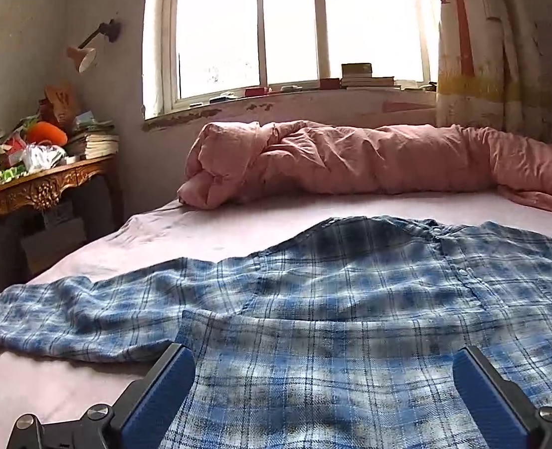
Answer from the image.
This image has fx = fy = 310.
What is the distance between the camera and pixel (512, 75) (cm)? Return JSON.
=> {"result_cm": 78.9}
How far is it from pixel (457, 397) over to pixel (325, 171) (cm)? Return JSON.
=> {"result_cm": 71.8}
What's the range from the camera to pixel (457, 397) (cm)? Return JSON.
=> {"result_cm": 16.1}
